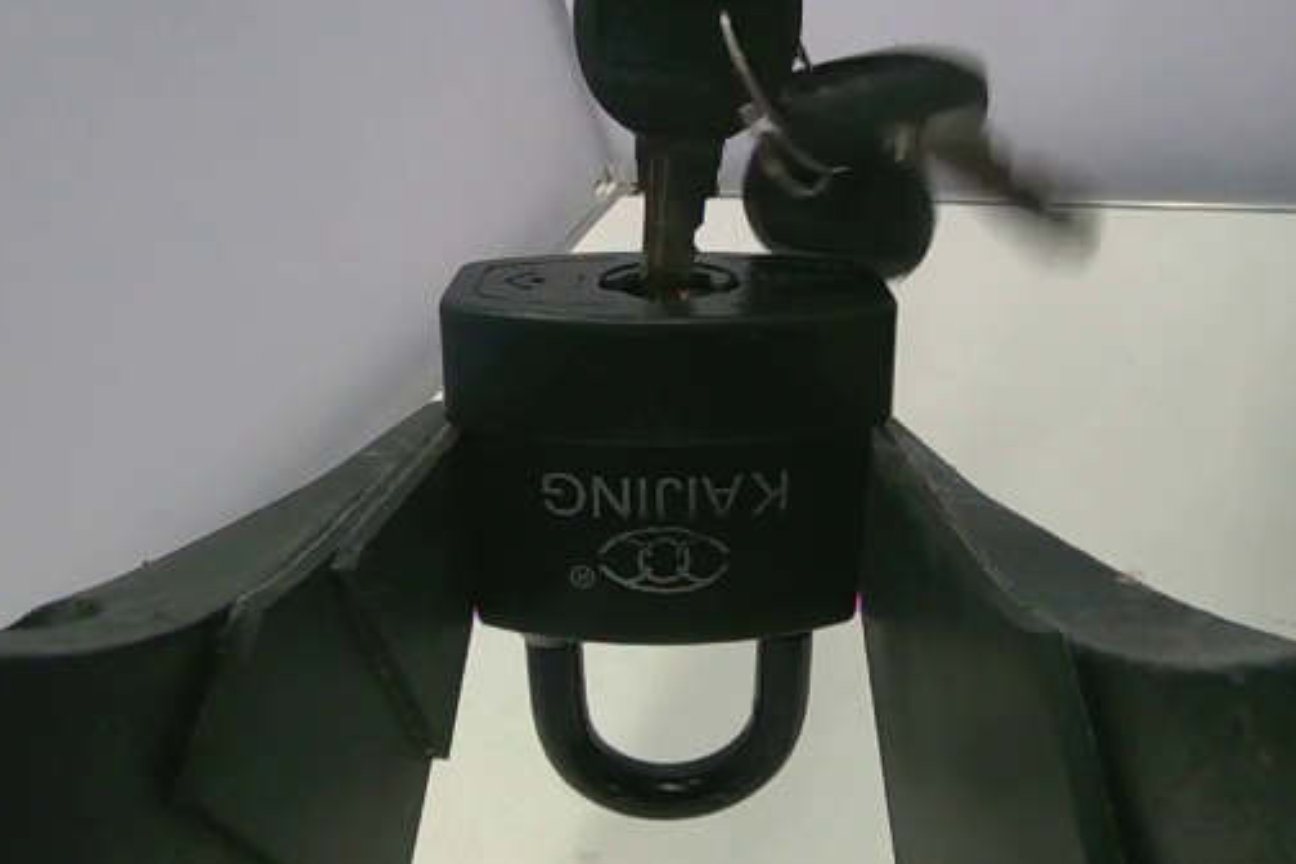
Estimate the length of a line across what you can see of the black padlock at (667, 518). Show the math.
Real size: about 4.3 cm
Opposite edges: (667, 302), (667, 641)
Apparent size = 641 - 302 = 339 px
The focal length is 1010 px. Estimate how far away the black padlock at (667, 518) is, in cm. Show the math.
Distance from the camera = focal length * real size / apparent size = 1010 * 4.3 / 339 = 12.8 cm
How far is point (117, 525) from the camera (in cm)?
51.3
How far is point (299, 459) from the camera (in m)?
0.61
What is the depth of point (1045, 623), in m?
0.07
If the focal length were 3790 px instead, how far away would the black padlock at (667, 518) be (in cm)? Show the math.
Distance from the camera = focal length * real size / apparent size = 3790 * 4.3 / 339 = 48.1 cm
